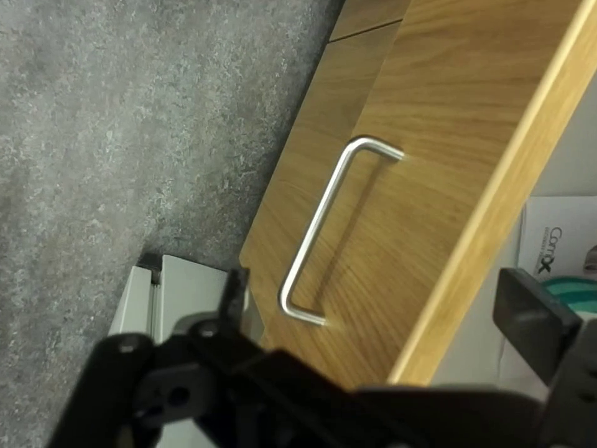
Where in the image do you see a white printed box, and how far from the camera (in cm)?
(561, 229), 34.1 cm

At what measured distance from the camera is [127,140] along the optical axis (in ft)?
2.95

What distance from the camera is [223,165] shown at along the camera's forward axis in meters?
0.95

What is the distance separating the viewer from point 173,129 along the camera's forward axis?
912 millimetres

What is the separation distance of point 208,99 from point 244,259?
33.1 cm

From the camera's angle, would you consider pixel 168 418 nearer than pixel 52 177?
Yes

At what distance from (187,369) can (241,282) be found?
1.47 inches

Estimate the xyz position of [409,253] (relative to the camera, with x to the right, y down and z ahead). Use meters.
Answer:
(0.051, 0.014, 0.214)

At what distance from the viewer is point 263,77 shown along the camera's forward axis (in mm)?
926

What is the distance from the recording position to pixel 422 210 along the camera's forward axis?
216 millimetres

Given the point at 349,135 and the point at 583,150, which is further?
the point at 349,135

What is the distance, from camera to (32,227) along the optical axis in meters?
0.90

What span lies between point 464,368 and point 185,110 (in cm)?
73.8

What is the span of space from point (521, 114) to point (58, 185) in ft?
2.98

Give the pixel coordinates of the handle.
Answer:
[319,218]

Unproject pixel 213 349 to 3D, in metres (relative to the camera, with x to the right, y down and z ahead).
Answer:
(-0.020, 0.030, 0.107)

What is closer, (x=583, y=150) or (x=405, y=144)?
(x=405, y=144)

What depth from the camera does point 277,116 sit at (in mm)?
950

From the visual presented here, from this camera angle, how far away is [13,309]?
935mm
